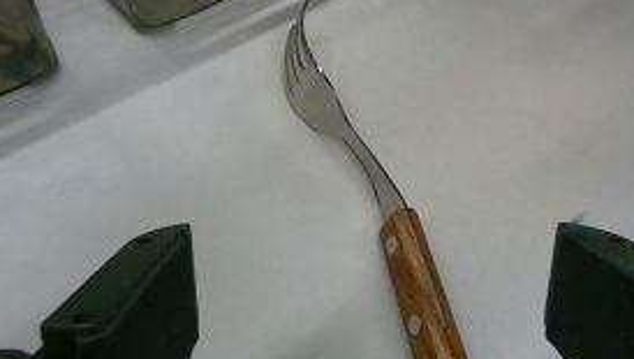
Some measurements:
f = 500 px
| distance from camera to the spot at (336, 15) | 0.238 metres |
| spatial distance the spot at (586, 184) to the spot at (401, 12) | 0.116 metres |
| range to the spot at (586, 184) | 0.190 metres |
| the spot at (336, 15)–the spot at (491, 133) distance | 0.091 metres |
